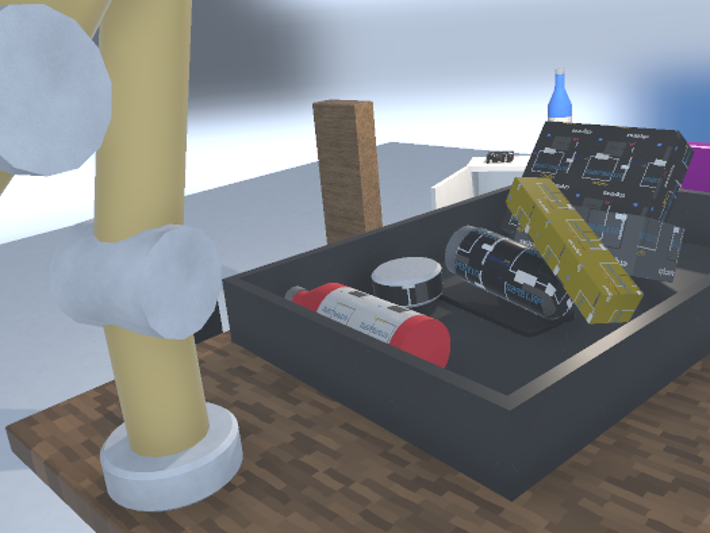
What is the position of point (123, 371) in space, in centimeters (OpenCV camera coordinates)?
(-16.7, 7.6, 51.7)

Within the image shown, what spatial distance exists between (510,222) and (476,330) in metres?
0.27

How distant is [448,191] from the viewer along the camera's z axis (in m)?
2.21

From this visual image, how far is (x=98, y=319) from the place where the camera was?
507 mm

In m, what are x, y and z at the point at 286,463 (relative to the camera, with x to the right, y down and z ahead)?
(-0.055, 0.159, 0.574)

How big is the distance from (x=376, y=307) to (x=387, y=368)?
107mm

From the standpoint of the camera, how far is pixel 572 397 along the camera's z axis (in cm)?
52.7

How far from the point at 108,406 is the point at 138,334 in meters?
0.22

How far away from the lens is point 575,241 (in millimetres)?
694

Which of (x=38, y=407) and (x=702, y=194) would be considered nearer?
(x=702, y=194)

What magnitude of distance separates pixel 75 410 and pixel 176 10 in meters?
0.40

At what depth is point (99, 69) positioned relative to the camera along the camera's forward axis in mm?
370

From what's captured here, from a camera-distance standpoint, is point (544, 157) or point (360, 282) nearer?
point (360, 282)

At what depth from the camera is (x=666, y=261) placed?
77.4 centimetres

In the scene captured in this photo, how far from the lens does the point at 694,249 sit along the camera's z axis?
935 mm

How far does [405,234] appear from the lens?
0.92 meters

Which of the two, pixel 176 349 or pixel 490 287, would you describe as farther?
pixel 490 287
